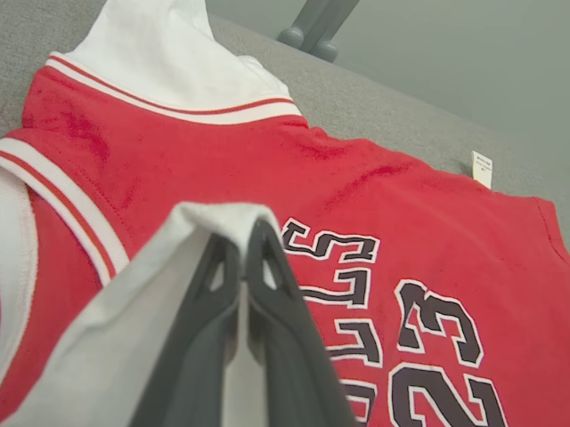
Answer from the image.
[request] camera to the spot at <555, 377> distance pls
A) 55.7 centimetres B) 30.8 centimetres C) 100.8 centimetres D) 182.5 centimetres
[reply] B
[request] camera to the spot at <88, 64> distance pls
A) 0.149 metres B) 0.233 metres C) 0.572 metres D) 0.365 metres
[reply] B
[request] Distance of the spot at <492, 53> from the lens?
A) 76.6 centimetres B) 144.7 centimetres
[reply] A
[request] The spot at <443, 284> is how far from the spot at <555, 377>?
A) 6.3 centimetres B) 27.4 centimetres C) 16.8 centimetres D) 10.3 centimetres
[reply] D
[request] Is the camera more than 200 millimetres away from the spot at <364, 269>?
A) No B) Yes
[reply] B
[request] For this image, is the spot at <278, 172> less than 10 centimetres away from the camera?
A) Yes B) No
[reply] B
